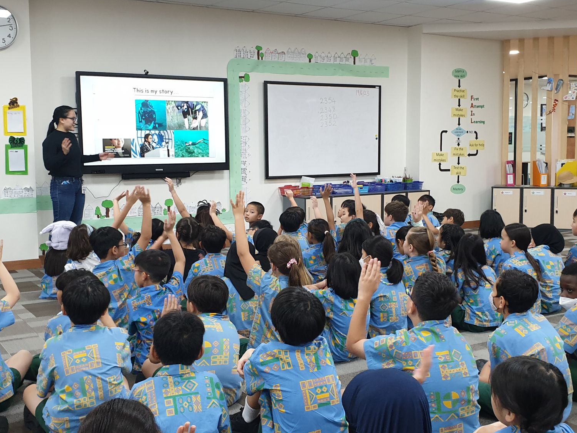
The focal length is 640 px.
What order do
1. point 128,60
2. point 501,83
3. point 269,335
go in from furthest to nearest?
1. point 501,83
2. point 128,60
3. point 269,335

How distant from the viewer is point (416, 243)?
13.4ft

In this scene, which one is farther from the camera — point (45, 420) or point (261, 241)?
point (261, 241)

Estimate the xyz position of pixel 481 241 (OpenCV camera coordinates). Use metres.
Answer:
(1.19, 0.16, 3.99)

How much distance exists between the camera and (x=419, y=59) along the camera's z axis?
28.6 feet

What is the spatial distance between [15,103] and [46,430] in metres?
4.36

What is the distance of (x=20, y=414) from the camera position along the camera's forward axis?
2899 millimetres

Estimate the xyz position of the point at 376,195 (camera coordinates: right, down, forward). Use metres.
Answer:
(1.13, -0.27, 8.26)

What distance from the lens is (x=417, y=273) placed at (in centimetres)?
409

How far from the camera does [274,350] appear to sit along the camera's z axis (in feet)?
7.07

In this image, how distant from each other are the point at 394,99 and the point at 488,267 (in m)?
4.98

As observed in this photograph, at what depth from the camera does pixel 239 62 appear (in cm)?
758

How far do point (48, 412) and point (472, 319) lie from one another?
9.25ft

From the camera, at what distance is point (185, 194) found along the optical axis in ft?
24.3

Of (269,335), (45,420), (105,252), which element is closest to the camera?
(45,420)

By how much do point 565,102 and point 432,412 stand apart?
798 centimetres

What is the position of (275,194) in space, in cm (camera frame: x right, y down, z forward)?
(-17, -27, 802)

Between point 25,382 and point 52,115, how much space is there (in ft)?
12.8

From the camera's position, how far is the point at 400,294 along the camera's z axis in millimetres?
3468

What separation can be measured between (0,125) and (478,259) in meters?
4.57

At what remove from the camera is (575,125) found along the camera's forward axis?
30.8ft

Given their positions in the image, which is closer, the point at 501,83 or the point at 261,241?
the point at 261,241

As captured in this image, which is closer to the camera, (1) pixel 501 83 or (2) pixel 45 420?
(2) pixel 45 420
